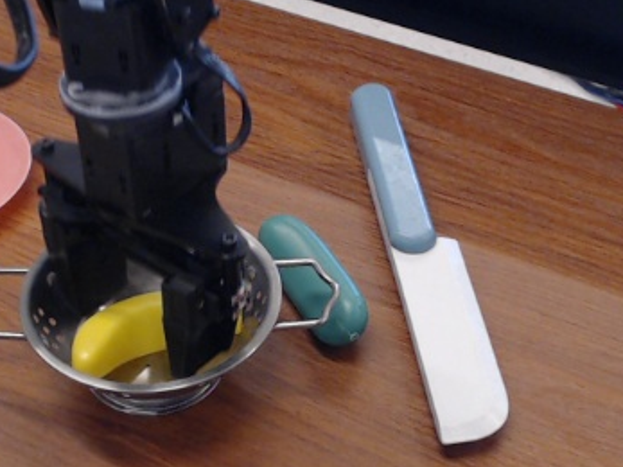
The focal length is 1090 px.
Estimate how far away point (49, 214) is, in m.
0.40
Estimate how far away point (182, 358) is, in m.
0.40
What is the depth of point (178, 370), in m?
0.40
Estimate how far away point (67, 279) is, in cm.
42.3
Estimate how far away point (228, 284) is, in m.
0.37
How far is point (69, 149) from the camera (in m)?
0.40
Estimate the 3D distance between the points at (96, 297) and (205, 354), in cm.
5.8
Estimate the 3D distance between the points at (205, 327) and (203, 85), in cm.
8.3
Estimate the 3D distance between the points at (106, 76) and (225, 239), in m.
0.07
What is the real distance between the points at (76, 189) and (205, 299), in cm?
6.3
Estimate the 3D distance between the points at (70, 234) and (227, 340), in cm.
7.1
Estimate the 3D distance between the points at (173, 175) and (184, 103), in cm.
2.6
